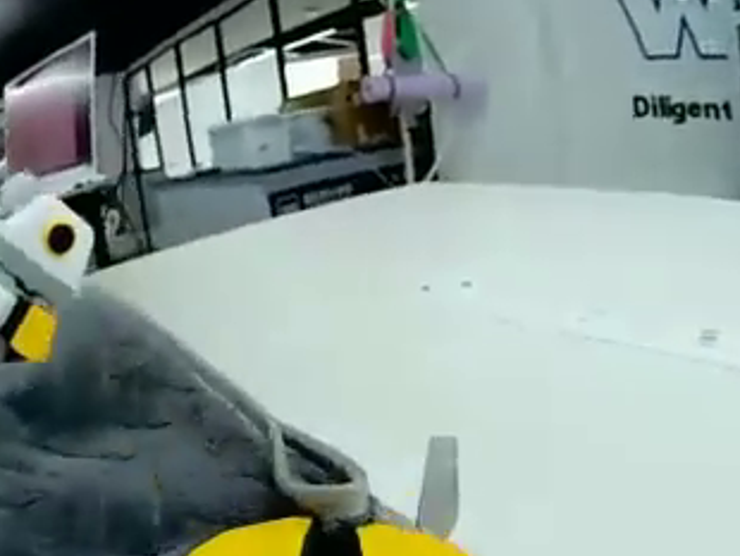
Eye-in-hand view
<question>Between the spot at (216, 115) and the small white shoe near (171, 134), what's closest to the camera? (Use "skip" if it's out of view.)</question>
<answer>skip</answer>
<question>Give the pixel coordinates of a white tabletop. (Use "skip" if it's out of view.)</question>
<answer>(722, 409)</answer>
